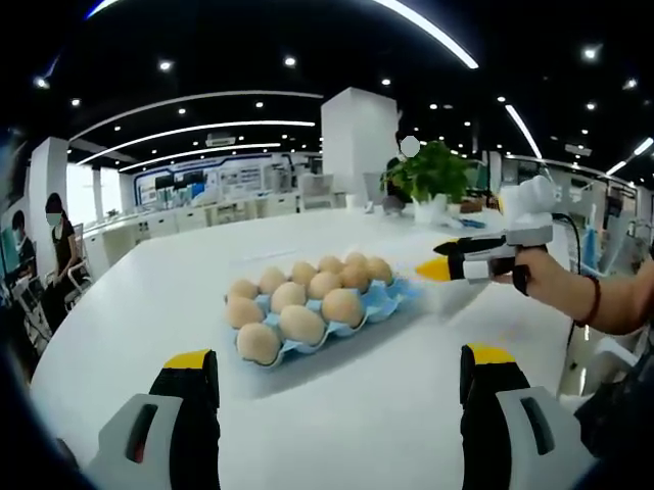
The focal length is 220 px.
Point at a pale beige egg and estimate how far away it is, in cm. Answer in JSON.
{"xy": [341, 303], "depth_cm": 21.7}
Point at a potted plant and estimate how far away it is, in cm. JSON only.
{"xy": [432, 176], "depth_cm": 68.9}
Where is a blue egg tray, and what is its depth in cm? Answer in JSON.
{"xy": [382, 300], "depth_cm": 26.8}
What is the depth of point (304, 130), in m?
5.413
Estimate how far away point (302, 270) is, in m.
0.303
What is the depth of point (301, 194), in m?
2.947
